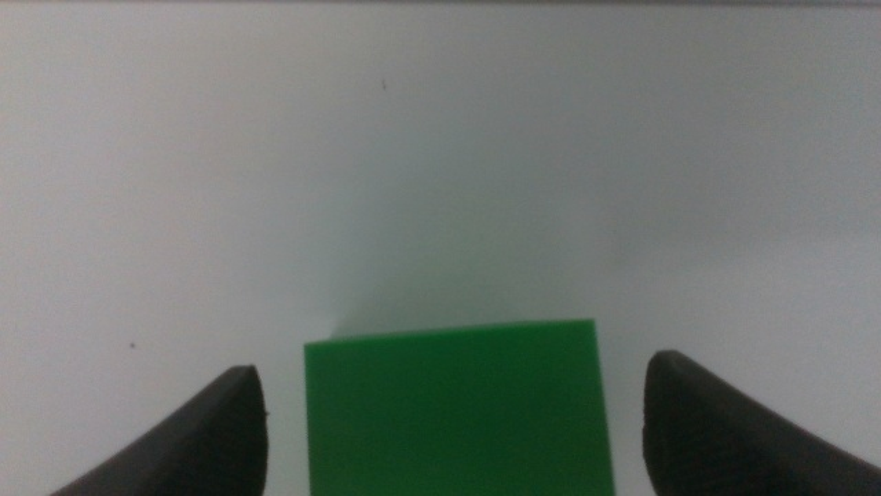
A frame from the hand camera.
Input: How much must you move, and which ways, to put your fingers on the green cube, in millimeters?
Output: 2 to the left, then 3 down, then 1 forward
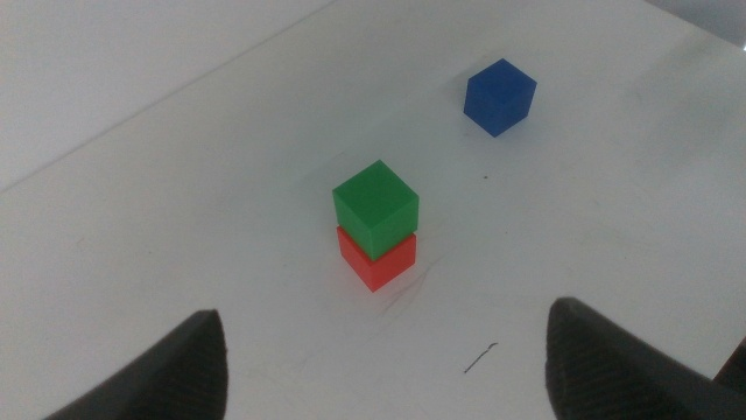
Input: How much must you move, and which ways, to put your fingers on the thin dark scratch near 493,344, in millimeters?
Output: 99 to the right, then 203 down, then 275 forward
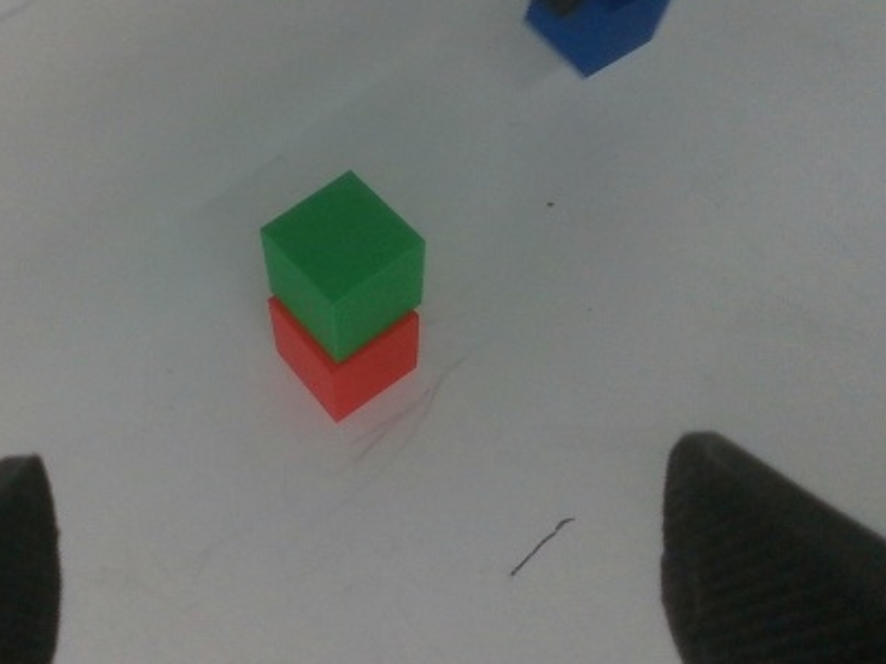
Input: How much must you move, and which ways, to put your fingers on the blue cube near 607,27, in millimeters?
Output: 127 to the right, then 0 up, then 385 forward
